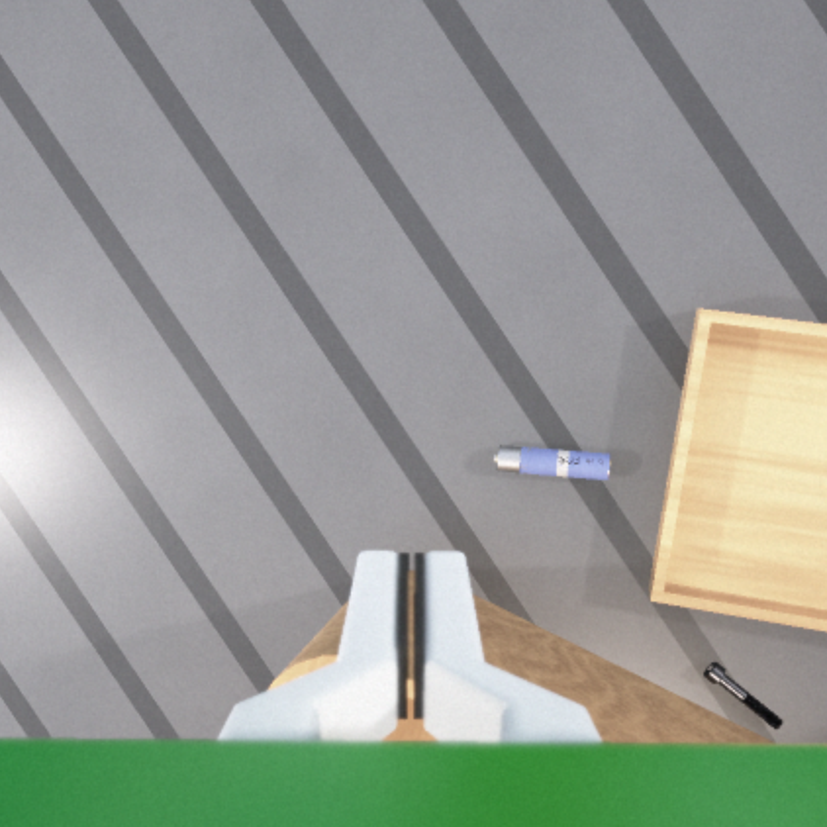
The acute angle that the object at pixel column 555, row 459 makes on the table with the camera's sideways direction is 3 deg.
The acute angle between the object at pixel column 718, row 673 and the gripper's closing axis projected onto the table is 37 deg.
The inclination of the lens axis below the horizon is 78 deg.
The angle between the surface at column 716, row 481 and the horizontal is 0 deg.
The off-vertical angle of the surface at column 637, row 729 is 0 deg.
